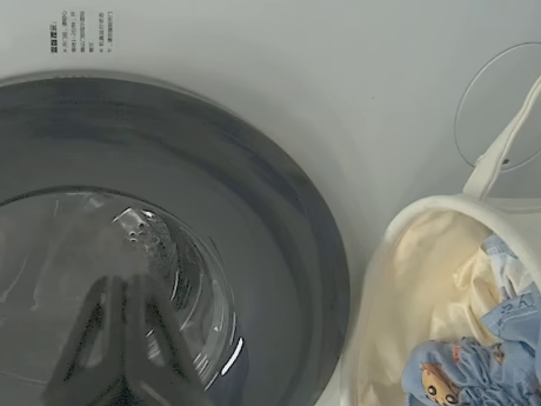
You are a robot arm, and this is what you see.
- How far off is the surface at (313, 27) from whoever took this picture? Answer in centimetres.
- About 45.4 centimetres.
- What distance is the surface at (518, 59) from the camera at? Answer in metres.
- About 0.527 metres.
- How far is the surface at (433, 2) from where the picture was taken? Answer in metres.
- About 0.480 metres.
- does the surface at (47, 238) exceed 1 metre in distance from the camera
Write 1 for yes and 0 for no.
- 0
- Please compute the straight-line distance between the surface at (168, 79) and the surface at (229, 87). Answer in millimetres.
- About 49 millimetres.
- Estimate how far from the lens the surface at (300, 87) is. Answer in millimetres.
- About 470 millimetres.
